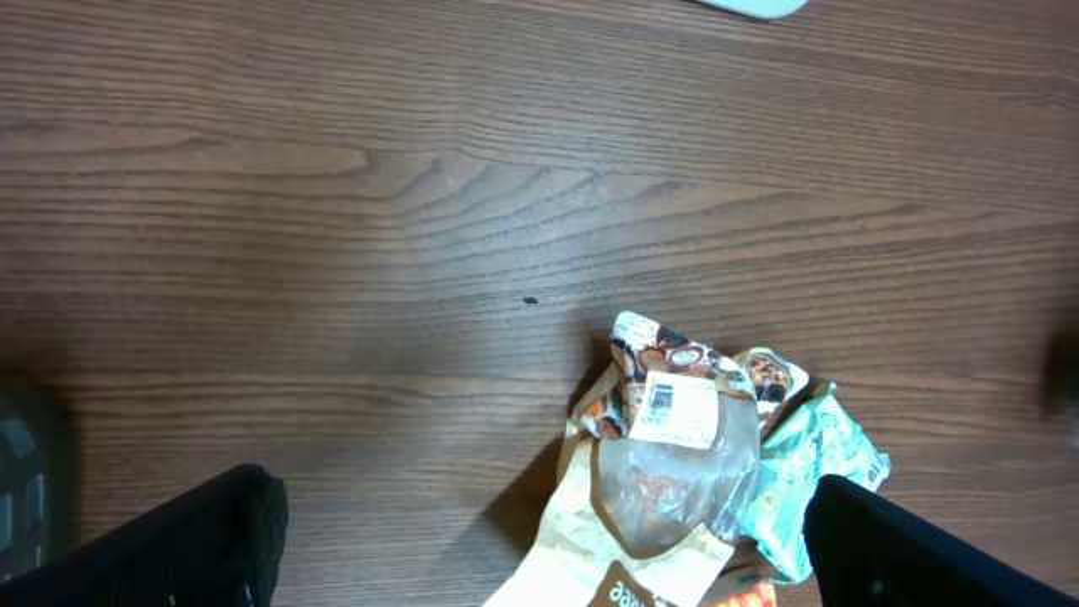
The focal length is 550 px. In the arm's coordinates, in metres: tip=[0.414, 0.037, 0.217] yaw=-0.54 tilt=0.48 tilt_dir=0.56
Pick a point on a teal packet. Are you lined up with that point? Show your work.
Teal packet: pixel (818, 445)
Spot straight below the gripper: (450, 350)
Offset right in the picture ≈ 0.231 m
Offset up in the picture ≈ -0.063 m
Picture right, in the arm's axes = (cos(yaw), sin(yaw)) = (cos(-0.54), sin(-0.54)) = (0.858, -0.514)
Picture up, in the arm's axes = (-sin(yaw), cos(yaw)) = (0.514, 0.858)
Move = offset right * picture right + offset up * picture up = 0.231 * (0.858, -0.514) + (-0.063) * (0.514, 0.858) = (0.166, -0.173) m
Target = tip + move = (0.414, 0.037) + (0.166, -0.173) = (0.580, -0.136) m
Distance to move = sqrt(0.166^2 + (-0.173)^2) = 0.240 m
Lined up (within 0.02 m)? 0.240 >= 0.02, so no
